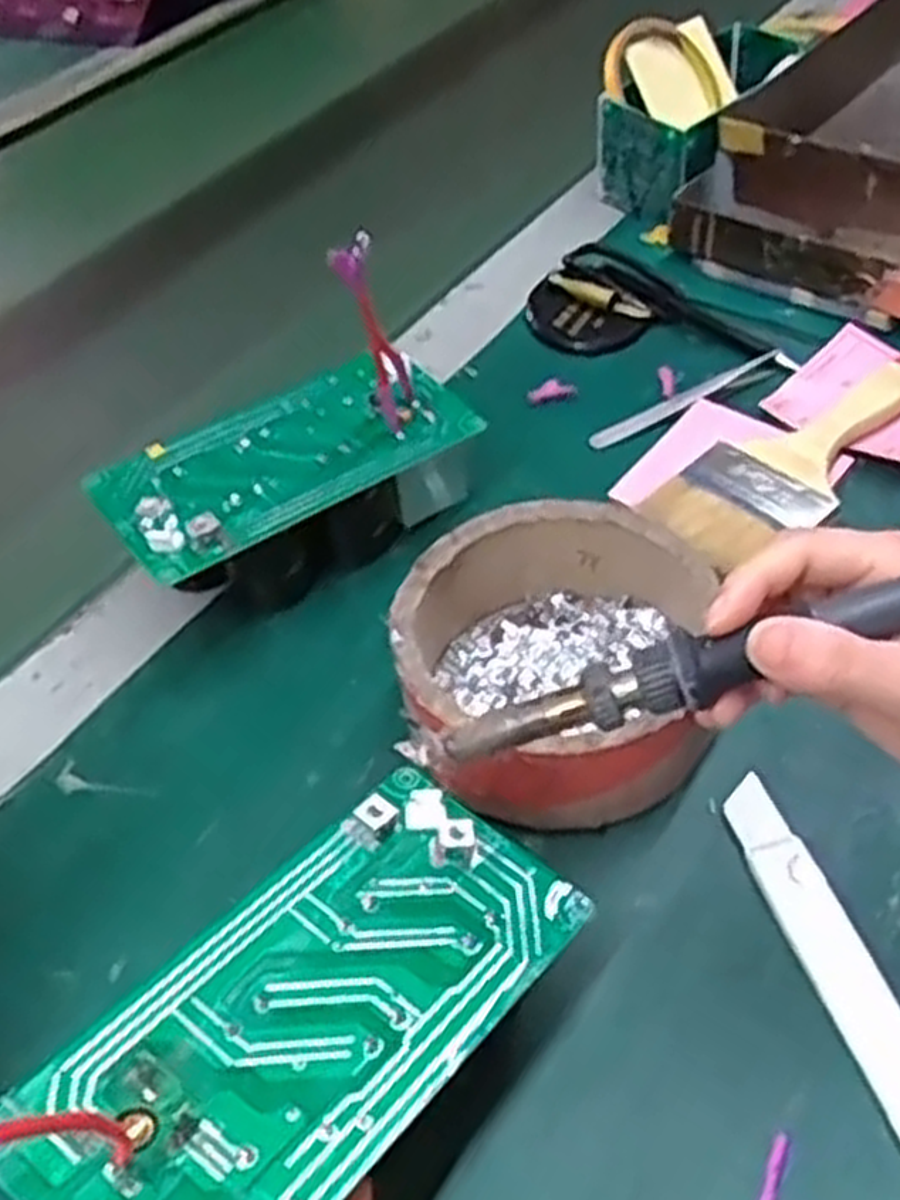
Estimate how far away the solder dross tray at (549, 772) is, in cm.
44.0
